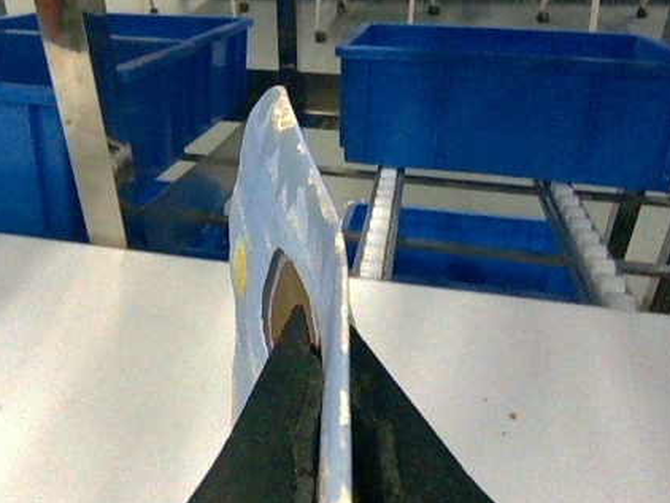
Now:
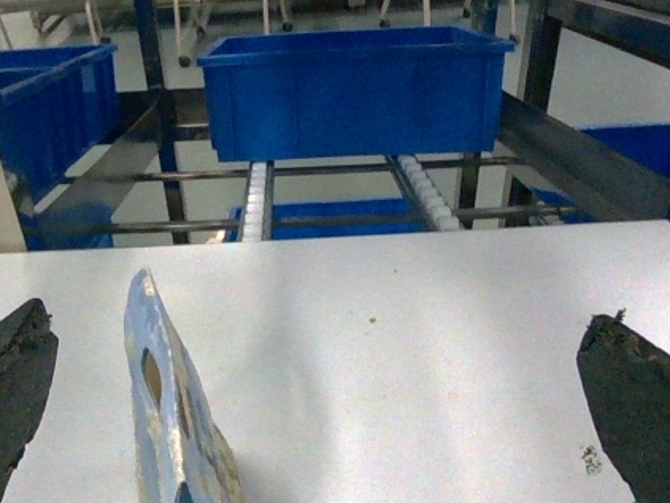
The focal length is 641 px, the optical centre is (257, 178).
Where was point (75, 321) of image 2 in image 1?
[164, 344]
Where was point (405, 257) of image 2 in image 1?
[562, 335]
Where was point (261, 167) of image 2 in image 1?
[390, 174]
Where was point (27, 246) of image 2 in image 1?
[127, 243]
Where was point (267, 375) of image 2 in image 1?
hidden
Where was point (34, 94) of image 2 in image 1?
[160, 69]
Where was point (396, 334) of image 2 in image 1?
[542, 441]
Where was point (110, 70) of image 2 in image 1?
[242, 45]
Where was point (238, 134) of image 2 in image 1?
[371, 133]
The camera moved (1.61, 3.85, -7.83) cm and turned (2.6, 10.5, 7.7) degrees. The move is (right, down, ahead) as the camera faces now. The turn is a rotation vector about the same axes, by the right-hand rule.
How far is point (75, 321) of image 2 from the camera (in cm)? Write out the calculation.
Match in image 1: (164, 344)
Lens distortion: small
With the camera's turn undone = (164, 344) rotated by (-2.6, -10.5, -7.7) degrees = (65, 403)
Shift in y = 403 - 321 = 82 px
Pixels from centre = 403 - 178 = 225 px
Depth = (focal length · move down - pixels from centre · move ahead) / shift = (641 · 3.85 - 225 · (-7.83)) / 82 = (2467.85 - (-1761.75)) / 82 = 4229.6 / 82 = 51.6 cm
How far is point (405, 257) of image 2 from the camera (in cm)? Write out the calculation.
Match in image 1: (562, 335)
Lens distortion: small
With the camera's turn undone = (562, 335) rotated by (-2.6, -10.5, -7.7) degrees = (449, 322)
Shift in y = 322 - 257 = 65 px
Pixels from centre = 322 - 178 = 144 px
Depth = (focal length · move down - pixels from centre · move ahead) / shift = (641 · 3.85 - 144 · (-7.83)) / 65 = (2467.85 - (-1127.52)) / 65 = 3595.37 / 65 = 55.3 cm
